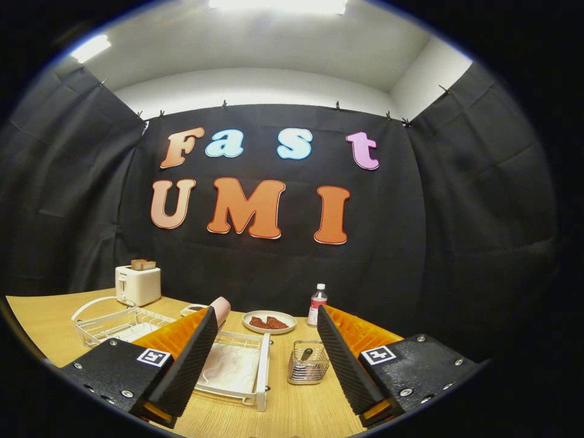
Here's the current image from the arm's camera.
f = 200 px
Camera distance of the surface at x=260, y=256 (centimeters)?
Depth: 85.1 centimeters.
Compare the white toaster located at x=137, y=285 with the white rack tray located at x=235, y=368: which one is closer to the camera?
That would be the white rack tray.
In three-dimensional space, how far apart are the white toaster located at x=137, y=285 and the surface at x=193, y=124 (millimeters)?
Roughly 1130 millimeters in a straight line.
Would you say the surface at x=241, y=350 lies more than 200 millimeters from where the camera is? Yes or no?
yes
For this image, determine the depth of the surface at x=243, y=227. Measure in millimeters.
881 millimeters.
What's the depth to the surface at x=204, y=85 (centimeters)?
The camera is 123.0 centimeters from the surface at x=204, y=85.
